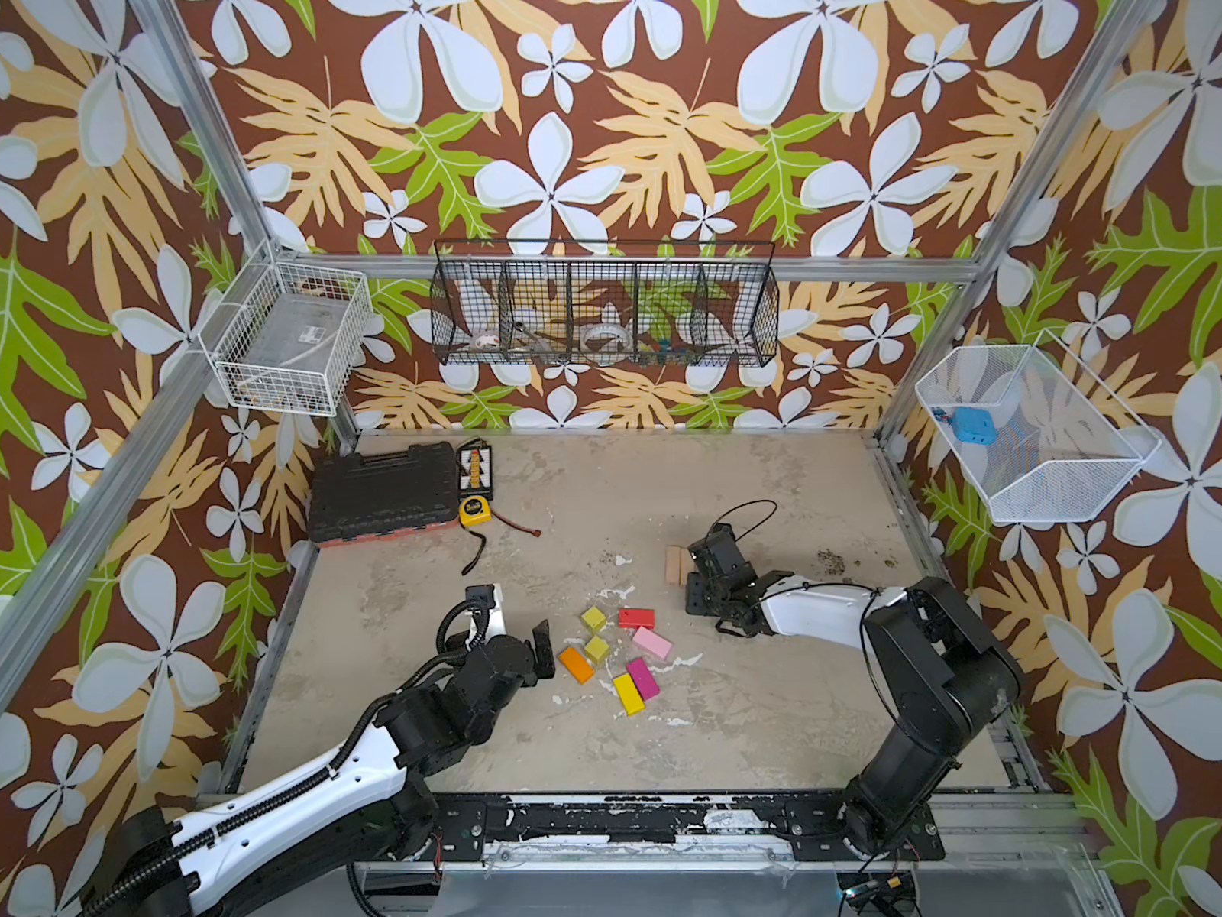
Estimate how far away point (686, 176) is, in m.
0.848
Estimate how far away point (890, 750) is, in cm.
58.3
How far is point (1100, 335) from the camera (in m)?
0.733
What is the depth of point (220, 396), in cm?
80.3
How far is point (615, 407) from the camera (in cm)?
122.2
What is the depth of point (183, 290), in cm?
75.3
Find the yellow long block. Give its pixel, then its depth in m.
(629, 695), 0.871 m
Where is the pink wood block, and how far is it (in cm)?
(644, 637), 92.2 cm
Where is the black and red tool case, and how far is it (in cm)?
(354, 494), 107.1 cm
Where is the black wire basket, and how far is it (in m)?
(530, 303), 1.009 m
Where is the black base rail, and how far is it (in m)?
(773, 824), 0.760 m
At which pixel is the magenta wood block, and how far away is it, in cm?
(648, 685), 87.9 cm
